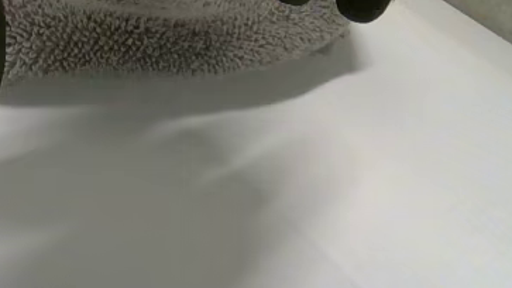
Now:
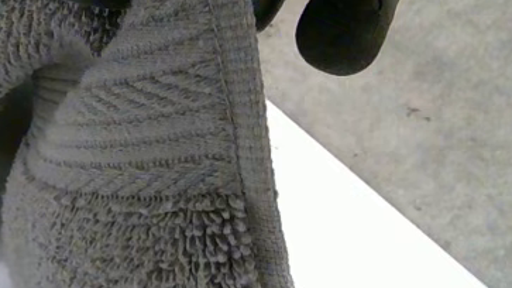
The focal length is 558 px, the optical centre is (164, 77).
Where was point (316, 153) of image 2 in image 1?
out of view
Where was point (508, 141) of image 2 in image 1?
out of view
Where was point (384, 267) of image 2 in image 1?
out of view
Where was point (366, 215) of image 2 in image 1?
out of view
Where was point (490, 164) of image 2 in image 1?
out of view
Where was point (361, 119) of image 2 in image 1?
out of view
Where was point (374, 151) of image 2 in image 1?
out of view
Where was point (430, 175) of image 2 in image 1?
out of view
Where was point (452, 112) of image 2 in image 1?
out of view
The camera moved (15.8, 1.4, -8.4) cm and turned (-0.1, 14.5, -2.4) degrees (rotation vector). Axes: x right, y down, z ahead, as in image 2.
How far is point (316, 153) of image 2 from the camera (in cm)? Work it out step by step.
Same point in image 1: out of view, so can't triangulate
Estimated depth ≈ 67.2 cm
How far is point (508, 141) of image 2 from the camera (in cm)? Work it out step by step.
Same point in image 1: out of view, so can't triangulate
Estimated depth ≈ 62.0 cm
